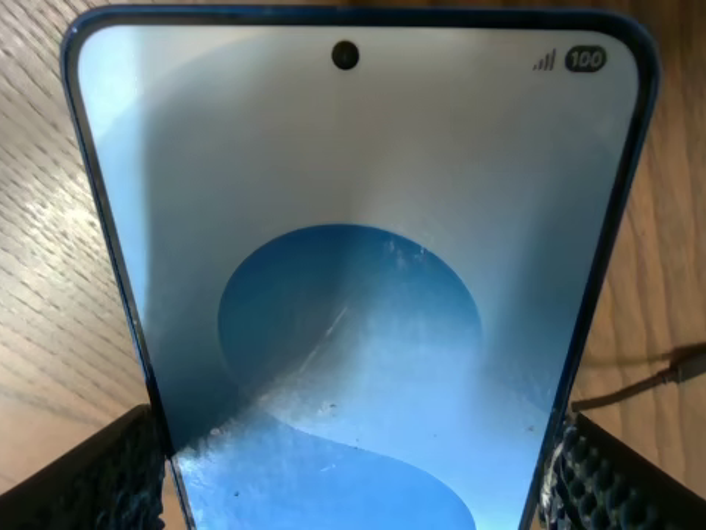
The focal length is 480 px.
How far off is the spot at pixel (x=549, y=180) from whoever took this picture? Reply in plain English.
6.3 cm from the camera.
I'm trying to figure out if the spot at pixel (x=700, y=231) or the spot at pixel (x=568, y=471) is closer to the camera. Which? Reply in plain English.
The nearer one is the spot at pixel (x=568, y=471).
Can you tell how far the spot at pixel (x=69, y=245) is from the camera? Reply in plain English.
15.6 cm.
is the spot at pixel (x=343, y=470) nearer to camera compared to the spot at pixel (x=405, y=81)
Answer yes or no.
No.
Compute the depth of the spot at pixel (x=322, y=280) in camera coordinates. Reply in plain English.
Roughly 7.2 cm.
